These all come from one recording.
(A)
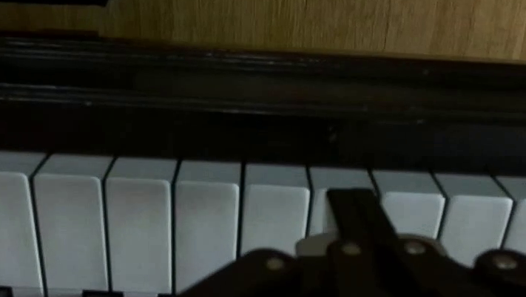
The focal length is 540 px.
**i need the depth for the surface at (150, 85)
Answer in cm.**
20.5 cm, roughly.

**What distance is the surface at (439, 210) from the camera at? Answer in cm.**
I'd estimate 18.9 cm.

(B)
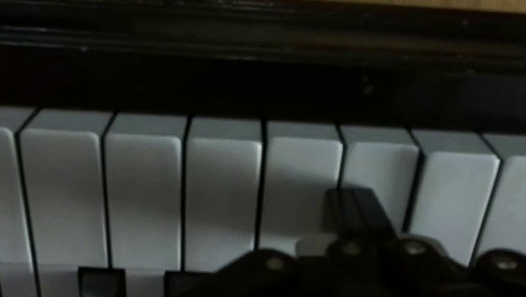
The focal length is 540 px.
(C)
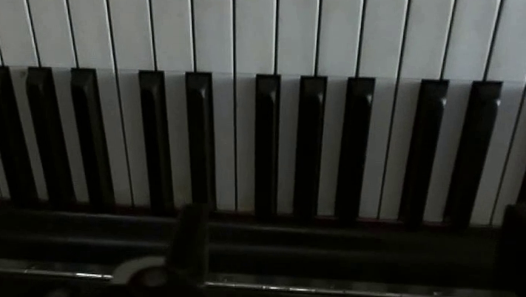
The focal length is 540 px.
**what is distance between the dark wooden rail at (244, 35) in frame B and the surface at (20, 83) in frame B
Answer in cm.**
I'd say 7.2 cm.

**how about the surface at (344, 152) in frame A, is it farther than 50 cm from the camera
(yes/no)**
No

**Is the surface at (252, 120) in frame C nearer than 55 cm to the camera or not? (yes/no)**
Yes

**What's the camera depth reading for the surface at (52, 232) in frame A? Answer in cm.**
Its depth is about 18.9 cm.

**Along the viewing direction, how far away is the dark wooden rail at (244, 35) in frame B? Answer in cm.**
Around 17.8 cm.

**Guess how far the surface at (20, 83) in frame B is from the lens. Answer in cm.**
Approximately 16.7 cm.

